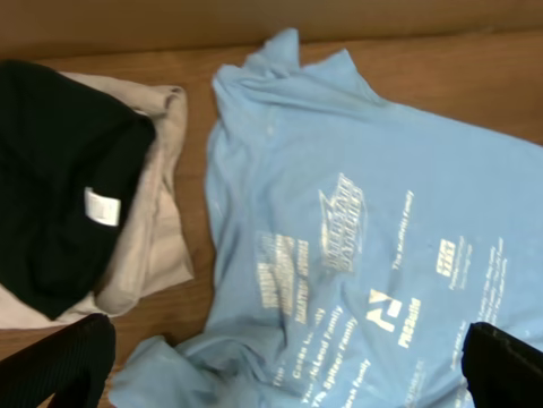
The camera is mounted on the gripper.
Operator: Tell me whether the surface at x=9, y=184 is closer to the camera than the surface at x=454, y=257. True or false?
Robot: true
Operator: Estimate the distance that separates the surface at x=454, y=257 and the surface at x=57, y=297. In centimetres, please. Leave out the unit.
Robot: 42.2
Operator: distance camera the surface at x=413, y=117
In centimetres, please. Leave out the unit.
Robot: 46.4
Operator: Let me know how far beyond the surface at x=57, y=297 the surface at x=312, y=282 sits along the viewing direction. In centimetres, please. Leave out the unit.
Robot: 9.9
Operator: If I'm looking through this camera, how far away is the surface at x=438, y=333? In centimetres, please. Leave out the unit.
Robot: 41.7
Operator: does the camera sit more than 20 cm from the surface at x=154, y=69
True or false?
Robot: true
